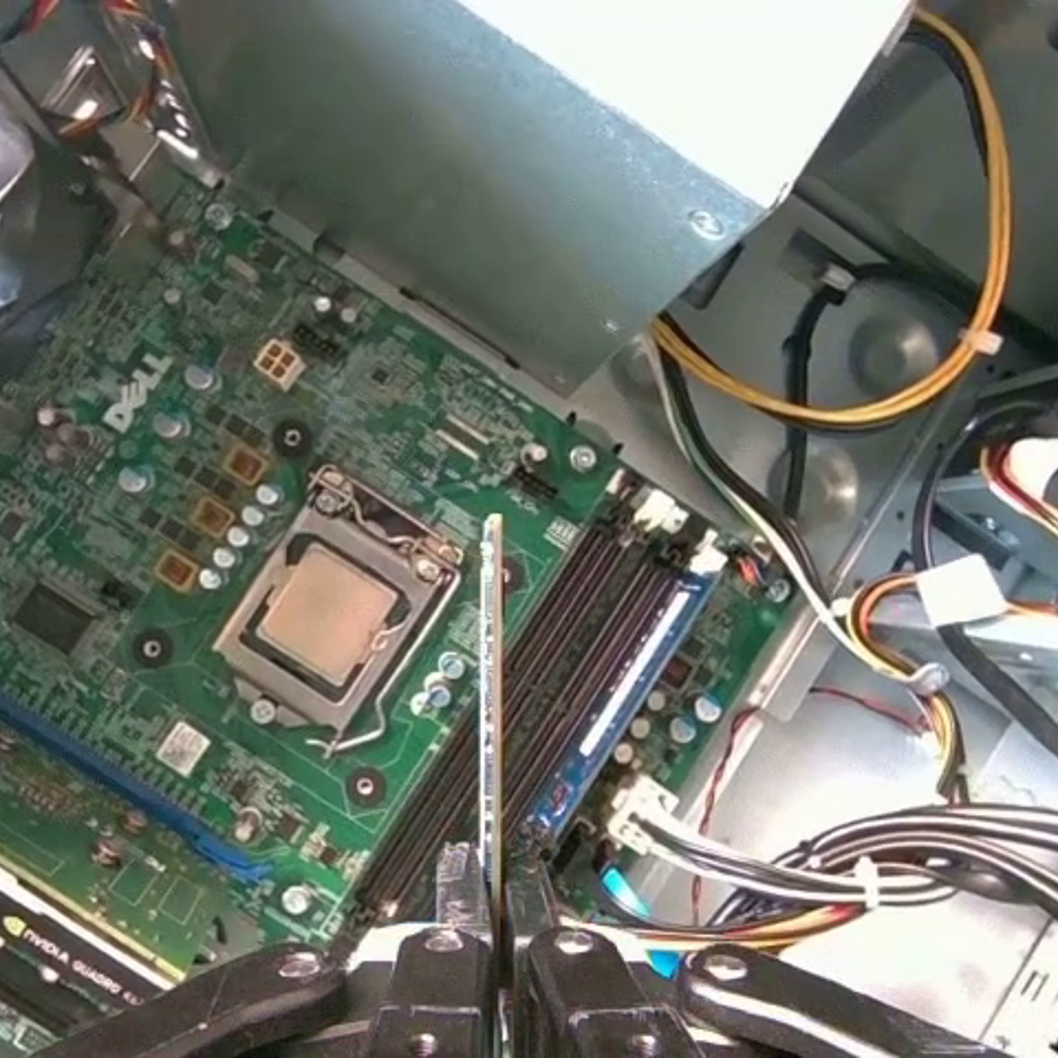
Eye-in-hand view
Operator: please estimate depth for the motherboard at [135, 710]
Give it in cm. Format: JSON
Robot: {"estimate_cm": 25.8}
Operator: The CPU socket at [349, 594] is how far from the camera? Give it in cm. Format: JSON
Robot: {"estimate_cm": 25.7}
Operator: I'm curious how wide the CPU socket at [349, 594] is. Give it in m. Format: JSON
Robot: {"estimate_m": 0.050}
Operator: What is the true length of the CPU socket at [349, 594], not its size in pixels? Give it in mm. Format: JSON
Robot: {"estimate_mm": 70}
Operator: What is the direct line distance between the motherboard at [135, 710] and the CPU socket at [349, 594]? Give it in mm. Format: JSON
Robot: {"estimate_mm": 73}
